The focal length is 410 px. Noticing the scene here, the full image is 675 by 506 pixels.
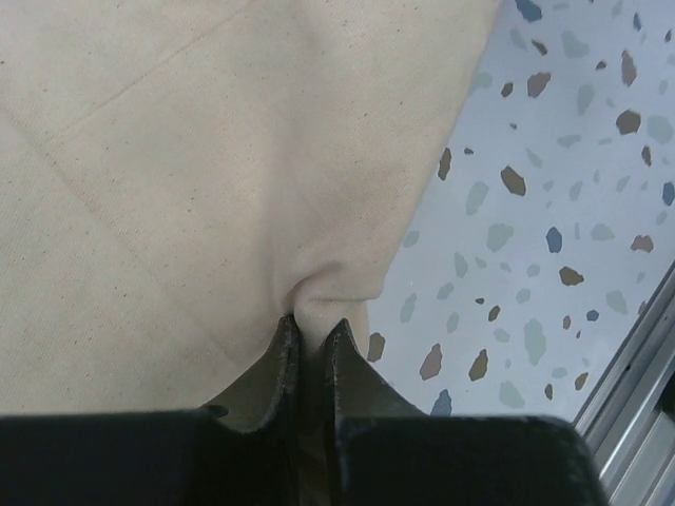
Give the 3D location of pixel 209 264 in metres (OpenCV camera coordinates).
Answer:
(-0.062, 0.004, 0.189)

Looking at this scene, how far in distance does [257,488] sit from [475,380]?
0.681 feet

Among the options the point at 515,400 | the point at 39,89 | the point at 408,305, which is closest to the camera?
the point at 39,89

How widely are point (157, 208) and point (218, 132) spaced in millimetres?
44

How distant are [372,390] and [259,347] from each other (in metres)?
0.121

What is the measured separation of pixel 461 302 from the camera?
23.3 centimetres

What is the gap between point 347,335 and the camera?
12.2cm

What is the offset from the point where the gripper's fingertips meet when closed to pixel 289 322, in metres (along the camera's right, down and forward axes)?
(-0.009, -0.003, -0.016)

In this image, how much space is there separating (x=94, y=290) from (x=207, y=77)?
105 millimetres

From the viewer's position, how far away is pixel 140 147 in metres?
0.180

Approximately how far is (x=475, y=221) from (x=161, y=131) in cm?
16.8

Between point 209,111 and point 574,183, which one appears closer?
point 209,111

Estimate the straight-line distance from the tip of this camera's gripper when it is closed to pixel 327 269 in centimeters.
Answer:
2.2

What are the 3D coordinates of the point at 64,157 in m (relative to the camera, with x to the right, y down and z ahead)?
(-0.120, -0.042, 0.174)

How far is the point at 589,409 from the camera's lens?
26.2cm

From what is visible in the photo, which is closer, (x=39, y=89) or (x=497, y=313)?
(x=39, y=89)

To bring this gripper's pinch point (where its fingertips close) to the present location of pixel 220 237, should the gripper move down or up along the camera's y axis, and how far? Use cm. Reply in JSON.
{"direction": "up", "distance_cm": 3.3}

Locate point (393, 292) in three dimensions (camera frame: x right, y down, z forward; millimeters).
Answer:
(27, 19, 221)

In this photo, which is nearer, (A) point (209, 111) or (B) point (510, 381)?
(A) point (209, 111)

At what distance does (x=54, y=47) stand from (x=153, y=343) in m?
0.131

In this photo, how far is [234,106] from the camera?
0.568ft

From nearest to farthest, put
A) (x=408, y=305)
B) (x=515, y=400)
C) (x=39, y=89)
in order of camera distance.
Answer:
(x=39, y=89), (x=408, y=305), (x=515, y=400)

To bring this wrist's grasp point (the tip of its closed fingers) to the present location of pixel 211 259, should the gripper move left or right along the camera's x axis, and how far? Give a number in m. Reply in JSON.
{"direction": "left", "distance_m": 0.053}

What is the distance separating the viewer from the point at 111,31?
0.171 meters

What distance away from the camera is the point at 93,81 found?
0.570 feet

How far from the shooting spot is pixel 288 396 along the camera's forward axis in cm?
8.0

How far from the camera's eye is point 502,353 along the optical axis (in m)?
0.242
